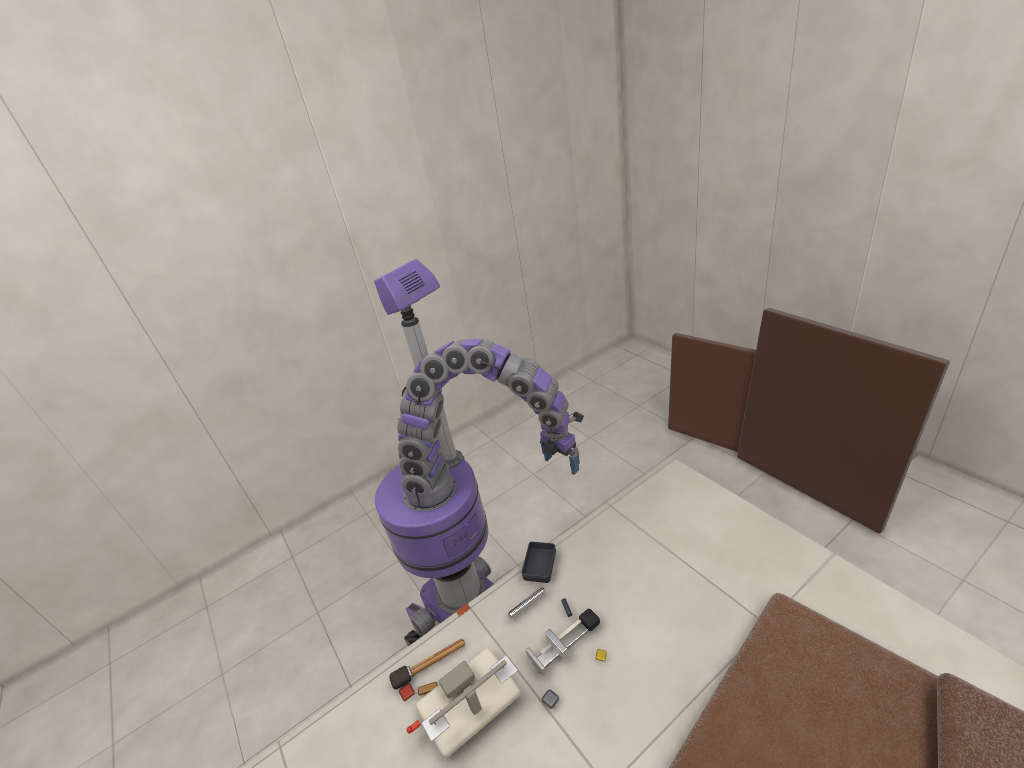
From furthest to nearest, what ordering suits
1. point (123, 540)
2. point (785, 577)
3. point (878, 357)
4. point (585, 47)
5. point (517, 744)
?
point (585, 47), point (123, 540), point (878, 357), point (785, 577), point (517, 744)

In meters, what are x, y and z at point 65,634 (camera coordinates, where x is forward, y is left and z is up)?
(2.611, 2.203, -1.236)

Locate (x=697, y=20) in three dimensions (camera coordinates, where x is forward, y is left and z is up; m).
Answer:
(2.745, -0.962, 1.886)

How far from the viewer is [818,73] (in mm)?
2406

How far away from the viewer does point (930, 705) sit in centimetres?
119.5

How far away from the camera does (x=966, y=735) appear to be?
42.71 inches

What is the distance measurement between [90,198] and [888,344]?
126.56 inches

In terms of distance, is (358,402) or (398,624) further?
(358,402)

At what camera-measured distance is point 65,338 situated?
2.170m

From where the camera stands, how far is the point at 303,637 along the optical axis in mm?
2486

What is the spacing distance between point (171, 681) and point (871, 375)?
132.59 inches

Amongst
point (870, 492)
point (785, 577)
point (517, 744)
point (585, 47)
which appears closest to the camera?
point (517, 744)

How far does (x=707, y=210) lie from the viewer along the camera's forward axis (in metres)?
3.197

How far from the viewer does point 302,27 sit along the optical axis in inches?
88.11

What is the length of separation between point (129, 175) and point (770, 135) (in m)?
2.930

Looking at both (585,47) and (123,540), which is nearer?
(123,540)

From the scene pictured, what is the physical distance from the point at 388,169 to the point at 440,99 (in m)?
0.447

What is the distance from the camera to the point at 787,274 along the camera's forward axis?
2.959 m

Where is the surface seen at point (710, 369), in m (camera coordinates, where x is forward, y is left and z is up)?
(2.886, -1.083, 0.079)

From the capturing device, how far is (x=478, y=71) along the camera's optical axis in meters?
2.747

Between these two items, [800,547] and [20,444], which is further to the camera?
[20,444]

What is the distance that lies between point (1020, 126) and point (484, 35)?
2.302 meters

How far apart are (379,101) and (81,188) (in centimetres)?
128.0
